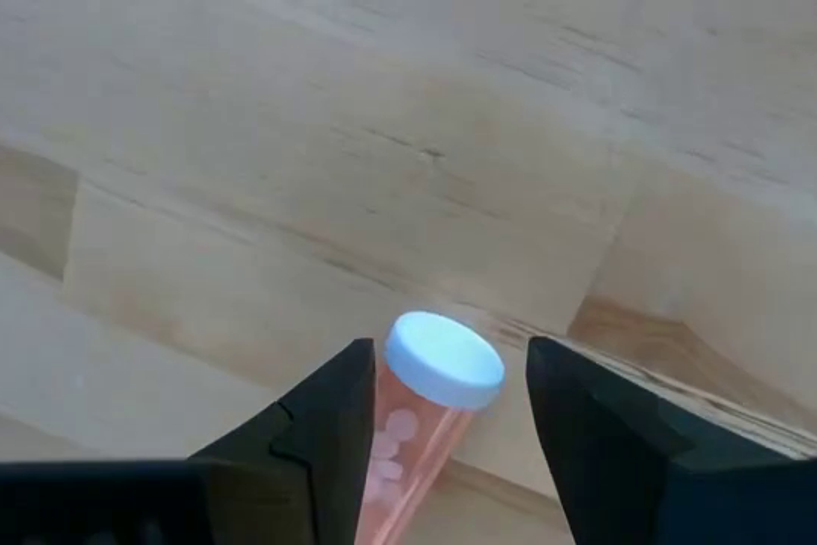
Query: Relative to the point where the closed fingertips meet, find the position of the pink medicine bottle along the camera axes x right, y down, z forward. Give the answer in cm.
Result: (-0.7, 1.5, 1.0)
